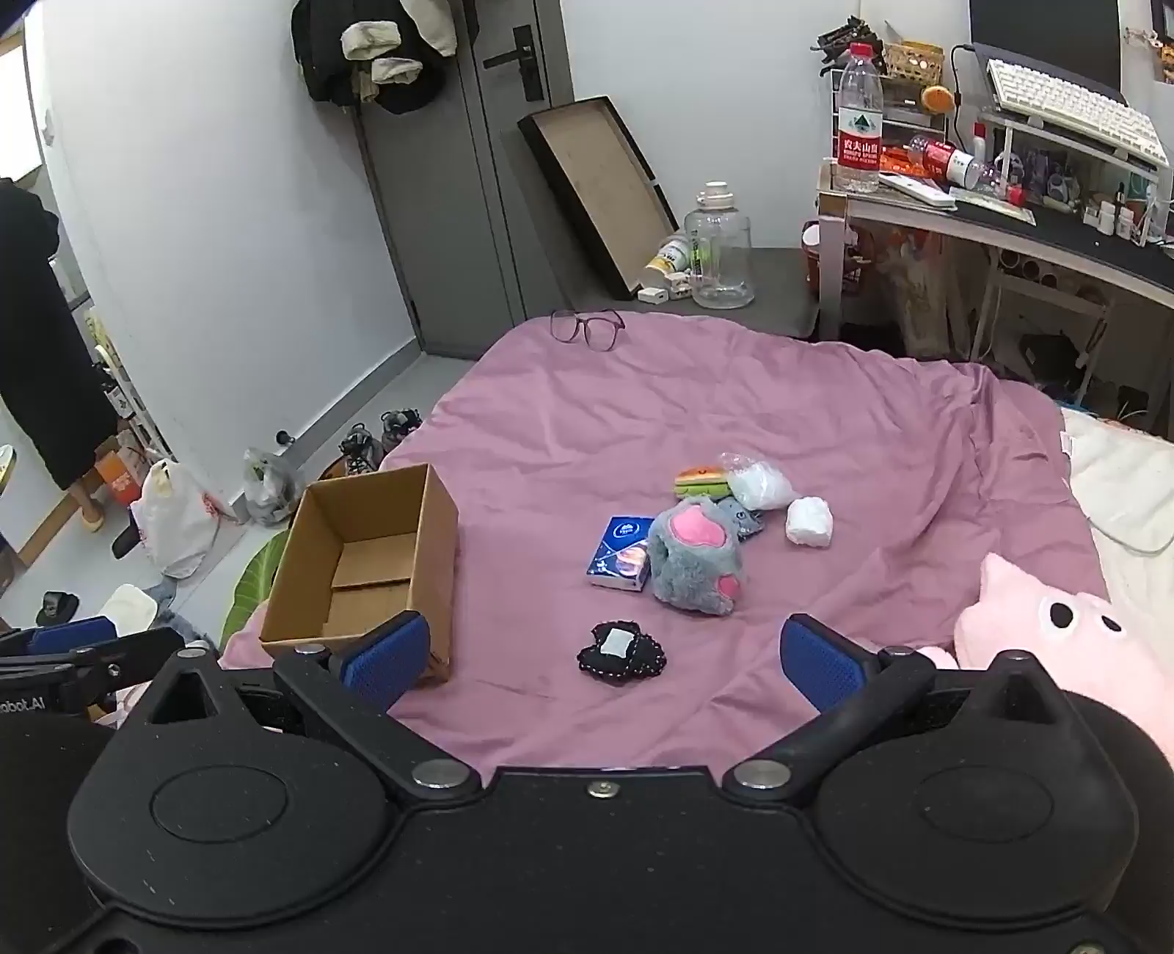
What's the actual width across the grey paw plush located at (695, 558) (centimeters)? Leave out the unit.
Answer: 7.7
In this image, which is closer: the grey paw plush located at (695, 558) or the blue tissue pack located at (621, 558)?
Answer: grey paw plush
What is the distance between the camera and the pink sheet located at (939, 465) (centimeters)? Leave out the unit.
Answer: 53.7
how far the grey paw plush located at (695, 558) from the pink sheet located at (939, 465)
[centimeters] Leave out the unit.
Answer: 33.5
